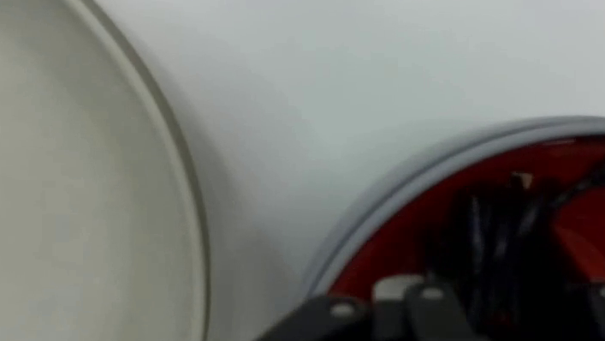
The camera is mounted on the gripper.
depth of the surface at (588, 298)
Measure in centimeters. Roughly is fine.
12 cm.
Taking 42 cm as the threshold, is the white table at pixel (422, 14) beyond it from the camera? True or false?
False.
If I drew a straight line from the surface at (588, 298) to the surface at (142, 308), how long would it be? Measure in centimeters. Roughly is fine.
My estimate is 15 cm.
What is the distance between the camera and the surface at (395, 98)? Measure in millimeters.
Approximately 227 mm.
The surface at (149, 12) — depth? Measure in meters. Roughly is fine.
I'd estimate 0.22 m.
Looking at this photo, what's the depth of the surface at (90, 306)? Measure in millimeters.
Approximately 222 mm.
